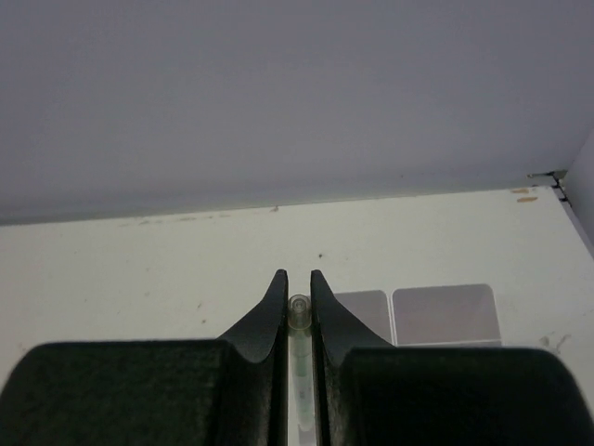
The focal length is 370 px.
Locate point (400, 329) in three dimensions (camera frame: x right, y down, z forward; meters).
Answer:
(0.089, 0.094, 0.339)

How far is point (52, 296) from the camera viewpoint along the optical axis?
1.840 ft

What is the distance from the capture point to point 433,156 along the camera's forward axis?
0.59 m

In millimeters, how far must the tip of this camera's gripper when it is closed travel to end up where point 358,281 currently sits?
376

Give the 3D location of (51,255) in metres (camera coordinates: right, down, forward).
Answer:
(-0.433, 0.045, 0.618)

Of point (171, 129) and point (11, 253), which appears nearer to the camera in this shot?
point (171, 129)

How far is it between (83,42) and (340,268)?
444mm

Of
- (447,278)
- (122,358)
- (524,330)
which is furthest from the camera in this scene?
(447,278)

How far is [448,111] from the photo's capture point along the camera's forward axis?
524 millimetres

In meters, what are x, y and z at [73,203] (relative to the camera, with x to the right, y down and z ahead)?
(-0.433, -0.048, 0.679)

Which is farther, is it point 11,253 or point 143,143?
point 11,253

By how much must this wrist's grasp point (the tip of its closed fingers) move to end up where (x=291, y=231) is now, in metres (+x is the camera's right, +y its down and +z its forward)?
(-0.019, -0.013, 0.437)

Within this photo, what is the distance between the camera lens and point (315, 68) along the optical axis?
474 mm

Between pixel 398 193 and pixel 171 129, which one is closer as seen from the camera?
pixel 171 129

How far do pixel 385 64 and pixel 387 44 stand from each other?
2.6 centimetres

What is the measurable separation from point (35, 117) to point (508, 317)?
71.4 cm

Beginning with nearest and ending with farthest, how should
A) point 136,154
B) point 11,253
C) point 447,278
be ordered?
point 447,278 < point 136,154 < point 11,253

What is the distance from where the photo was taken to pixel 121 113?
1.734 feet

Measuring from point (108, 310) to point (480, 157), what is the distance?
62.1 cm

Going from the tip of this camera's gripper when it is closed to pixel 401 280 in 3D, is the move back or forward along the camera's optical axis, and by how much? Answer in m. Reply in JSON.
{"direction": "forward", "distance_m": 0.357}

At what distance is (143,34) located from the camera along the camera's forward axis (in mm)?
442

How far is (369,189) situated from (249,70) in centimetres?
27.6

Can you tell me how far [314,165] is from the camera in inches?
23.80

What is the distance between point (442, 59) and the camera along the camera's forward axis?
464mm

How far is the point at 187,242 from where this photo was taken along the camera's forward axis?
59.9cm

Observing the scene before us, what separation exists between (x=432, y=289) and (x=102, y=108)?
505 mm

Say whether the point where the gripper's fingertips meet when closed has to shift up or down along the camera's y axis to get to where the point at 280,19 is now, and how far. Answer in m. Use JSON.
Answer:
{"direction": "up", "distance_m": 0.265}
